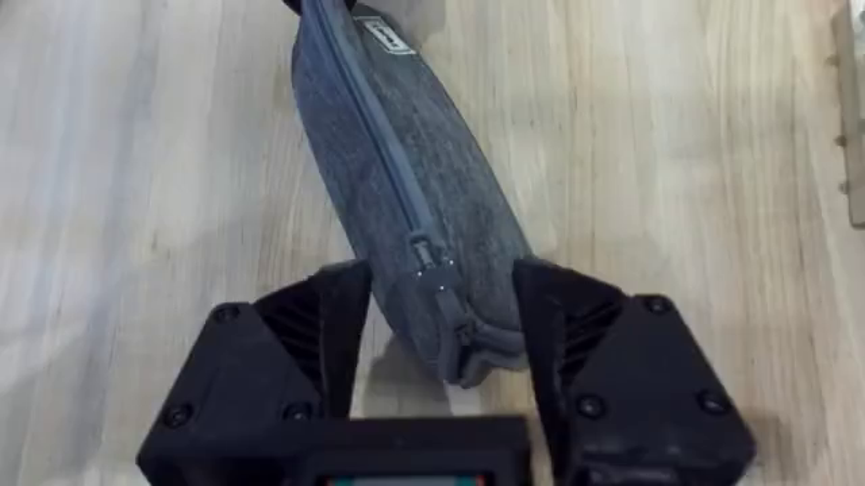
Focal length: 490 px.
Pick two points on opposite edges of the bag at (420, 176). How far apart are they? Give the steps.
Real span: about 8.4 cm
Endpoints: (340, 214), (480, 149)
Span in pixels = sqrt((480 - 340)^2 + (214 - 149)^2) = 154 px
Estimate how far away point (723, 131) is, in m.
0.28
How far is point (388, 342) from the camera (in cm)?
28.4
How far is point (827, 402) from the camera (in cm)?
24.3
